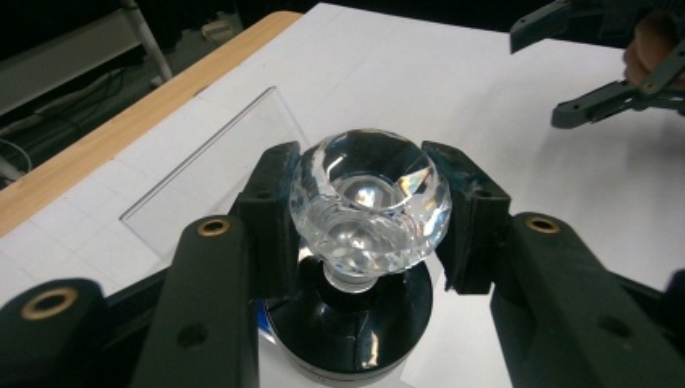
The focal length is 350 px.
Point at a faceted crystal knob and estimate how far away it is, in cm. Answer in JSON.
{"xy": [369, 193], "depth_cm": 9.3}
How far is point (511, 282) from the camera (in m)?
0.077
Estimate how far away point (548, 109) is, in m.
0.357
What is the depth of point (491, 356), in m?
0.212
